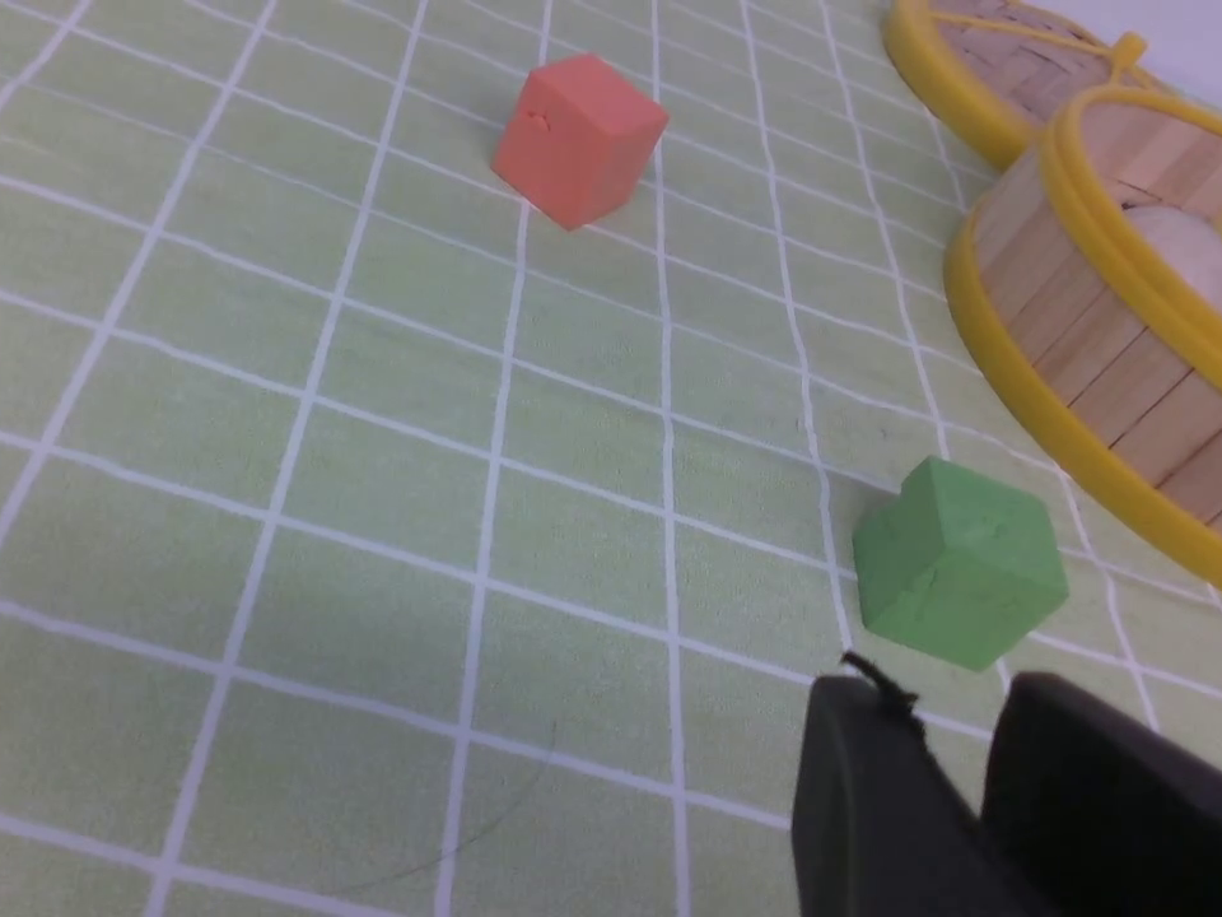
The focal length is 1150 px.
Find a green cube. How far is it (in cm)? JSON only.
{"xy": [956, 558], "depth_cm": 27.7}
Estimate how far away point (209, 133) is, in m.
0.330
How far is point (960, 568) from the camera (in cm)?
27.8
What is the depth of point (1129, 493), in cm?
37.3
